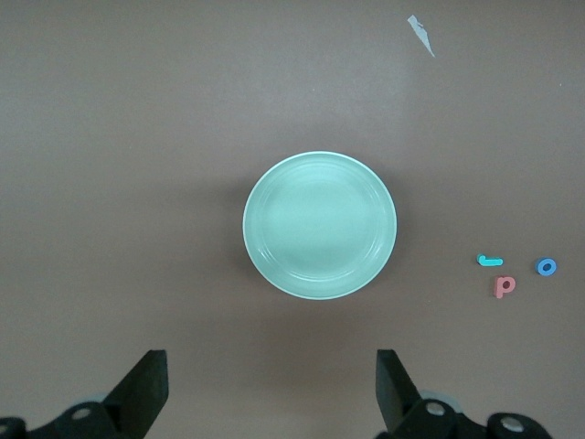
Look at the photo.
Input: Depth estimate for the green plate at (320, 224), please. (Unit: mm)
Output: ~478 millimeters.
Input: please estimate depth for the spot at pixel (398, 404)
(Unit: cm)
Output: ~11.6 centimeters.
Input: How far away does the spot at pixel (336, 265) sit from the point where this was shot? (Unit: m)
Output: ~0.488 meters.
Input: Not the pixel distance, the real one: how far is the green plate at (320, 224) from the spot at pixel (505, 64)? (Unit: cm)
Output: ~29.8 centimeters.
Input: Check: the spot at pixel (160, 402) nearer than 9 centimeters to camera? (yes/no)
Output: No.
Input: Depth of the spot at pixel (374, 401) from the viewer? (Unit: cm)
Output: ~54.7 centimeters.
